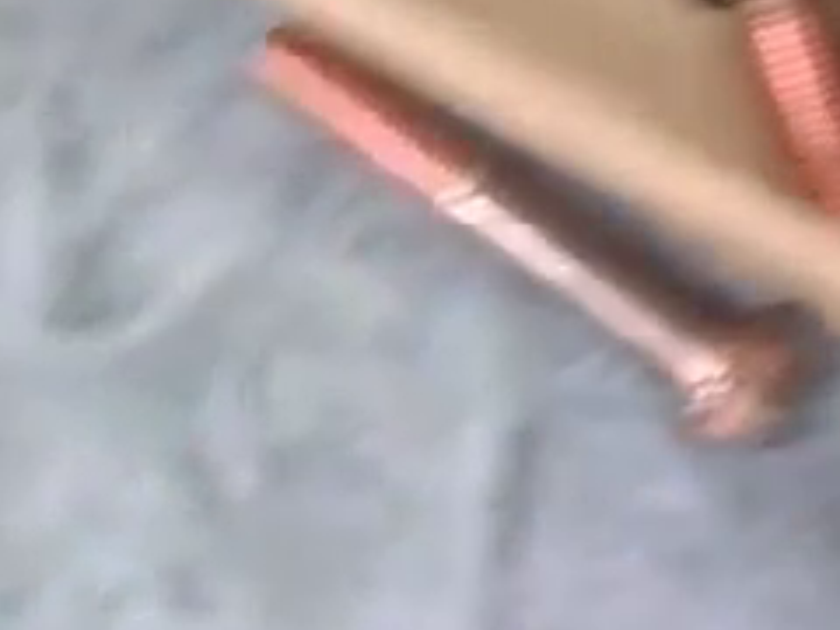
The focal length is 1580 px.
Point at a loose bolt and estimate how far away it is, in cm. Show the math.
Position in the image: (516, 236)
Edge pixels: (347, 146), (800, 405)
Apparent span = √((800 - 347)² + (405 - 146)²) = 522 px
True span ≈ 6.5 cm
Depth = focal length × true span / apparent span = 1580 × 6.5 / 522 = 19.7 cm
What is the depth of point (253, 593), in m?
0.202
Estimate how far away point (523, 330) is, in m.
0.201
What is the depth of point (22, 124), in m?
0.196
